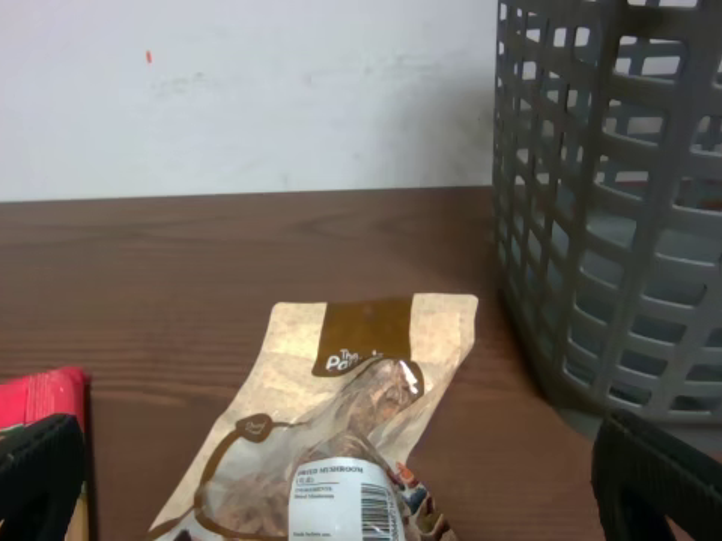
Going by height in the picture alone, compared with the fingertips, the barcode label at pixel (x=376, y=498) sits lower.
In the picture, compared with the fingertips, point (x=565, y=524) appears lower.
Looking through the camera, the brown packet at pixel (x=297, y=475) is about 224 millimetres away.
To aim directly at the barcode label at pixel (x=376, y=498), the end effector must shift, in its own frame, down.
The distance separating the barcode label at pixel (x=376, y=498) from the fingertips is 132 millimetres.
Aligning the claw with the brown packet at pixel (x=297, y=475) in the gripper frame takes 8 millimetres left and 111 millimetres down.
